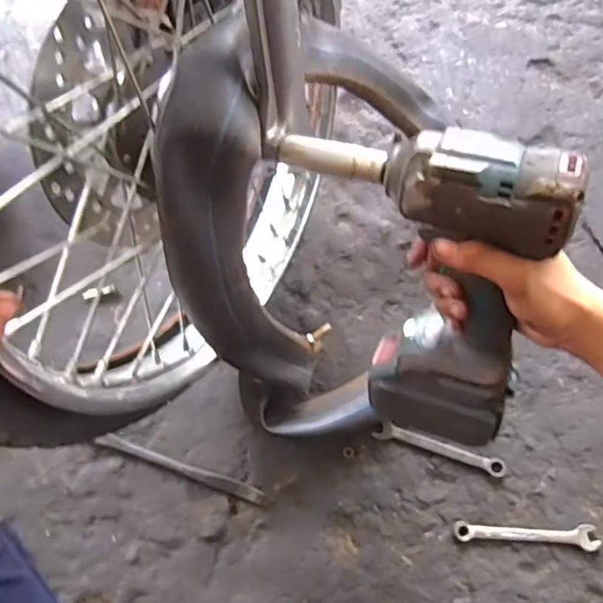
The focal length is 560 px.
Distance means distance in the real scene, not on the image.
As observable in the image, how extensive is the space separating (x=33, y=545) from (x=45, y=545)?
0.040 ft

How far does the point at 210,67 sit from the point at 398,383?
0.938 feet

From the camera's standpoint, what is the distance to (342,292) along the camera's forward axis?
708 millimetres

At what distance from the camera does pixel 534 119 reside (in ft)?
2.509

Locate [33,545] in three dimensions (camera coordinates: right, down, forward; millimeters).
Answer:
(-298, 270, 628)

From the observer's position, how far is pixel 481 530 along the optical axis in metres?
0.631

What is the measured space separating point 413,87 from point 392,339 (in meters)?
0.299

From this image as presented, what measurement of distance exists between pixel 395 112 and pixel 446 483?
0.428m

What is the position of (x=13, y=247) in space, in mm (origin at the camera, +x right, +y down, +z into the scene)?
(-396, -75, 761)

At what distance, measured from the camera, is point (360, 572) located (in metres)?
0.635

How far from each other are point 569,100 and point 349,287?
0.418 meters

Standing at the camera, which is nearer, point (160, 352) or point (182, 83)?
point (182, 83)

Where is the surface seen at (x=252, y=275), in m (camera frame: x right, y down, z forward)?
(-0.053, -0.029, 0.606)

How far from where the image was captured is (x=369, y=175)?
376 millimetres

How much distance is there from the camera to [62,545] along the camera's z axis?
2.085 ft

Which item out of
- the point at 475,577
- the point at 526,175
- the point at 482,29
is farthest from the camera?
the point at 482,29

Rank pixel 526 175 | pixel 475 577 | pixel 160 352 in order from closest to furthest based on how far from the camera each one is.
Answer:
pixel 526 175, pixel 160 352, pixel 475 577

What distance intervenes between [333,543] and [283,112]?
1.581 feet

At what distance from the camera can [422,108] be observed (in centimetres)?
63.3

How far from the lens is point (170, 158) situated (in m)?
0.370

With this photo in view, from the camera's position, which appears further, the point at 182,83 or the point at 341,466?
the point at 341,466

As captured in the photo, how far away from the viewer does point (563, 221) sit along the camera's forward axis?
320 millimetres

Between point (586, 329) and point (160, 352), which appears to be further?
point (160, 352)
